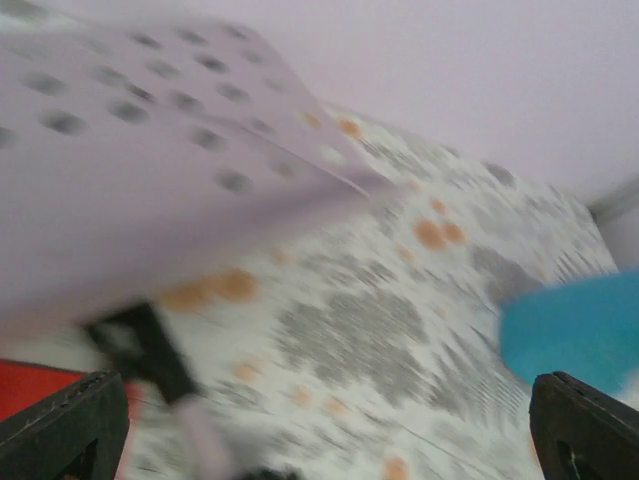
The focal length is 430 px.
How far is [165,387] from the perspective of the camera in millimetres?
267

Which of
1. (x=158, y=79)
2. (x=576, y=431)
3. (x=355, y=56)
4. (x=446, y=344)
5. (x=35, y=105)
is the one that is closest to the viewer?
(x=576, y=431)

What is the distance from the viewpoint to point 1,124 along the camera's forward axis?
0.933 ft

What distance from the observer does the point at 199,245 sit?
0.873 feet

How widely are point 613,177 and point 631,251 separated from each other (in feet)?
0.404

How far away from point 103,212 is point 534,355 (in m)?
0.394

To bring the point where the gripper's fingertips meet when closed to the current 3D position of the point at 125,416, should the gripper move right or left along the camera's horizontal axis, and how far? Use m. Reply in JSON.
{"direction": "left", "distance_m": 0.047}

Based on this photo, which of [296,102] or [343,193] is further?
[296,102]

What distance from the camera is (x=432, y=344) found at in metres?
0.410

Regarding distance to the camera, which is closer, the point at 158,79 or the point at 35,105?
the point at 35,105

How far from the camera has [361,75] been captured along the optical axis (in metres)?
0.494

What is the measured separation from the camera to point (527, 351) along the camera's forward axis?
16.48 inches

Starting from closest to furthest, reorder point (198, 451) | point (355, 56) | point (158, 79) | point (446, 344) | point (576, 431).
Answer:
point (576, 431), point (198, 451), point (158, 79), point (446, 344), point (355, 56)

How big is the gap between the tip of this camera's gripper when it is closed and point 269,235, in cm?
19.9

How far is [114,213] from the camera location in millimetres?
268

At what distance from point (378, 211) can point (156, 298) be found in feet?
0.833

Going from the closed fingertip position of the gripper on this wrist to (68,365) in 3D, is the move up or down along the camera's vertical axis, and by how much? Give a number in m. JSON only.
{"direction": "down", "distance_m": 0.043}

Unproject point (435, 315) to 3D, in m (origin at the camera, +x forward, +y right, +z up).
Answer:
(0.432, 0.116, -0.075)

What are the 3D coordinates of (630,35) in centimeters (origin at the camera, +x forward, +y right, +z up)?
(47.8, 34.9, 22.9)

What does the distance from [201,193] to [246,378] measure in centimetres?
13.5

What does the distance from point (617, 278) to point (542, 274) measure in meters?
0.169

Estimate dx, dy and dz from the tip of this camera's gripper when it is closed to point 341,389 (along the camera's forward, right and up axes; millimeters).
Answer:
(247, 16, -84)

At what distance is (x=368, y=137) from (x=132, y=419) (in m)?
0.401

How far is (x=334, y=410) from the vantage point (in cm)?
33.0

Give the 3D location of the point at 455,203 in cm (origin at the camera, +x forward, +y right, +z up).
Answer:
(55.0, 17.4, 4.6)

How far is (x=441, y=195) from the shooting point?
1.786 feet

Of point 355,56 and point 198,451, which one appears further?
point 355,56
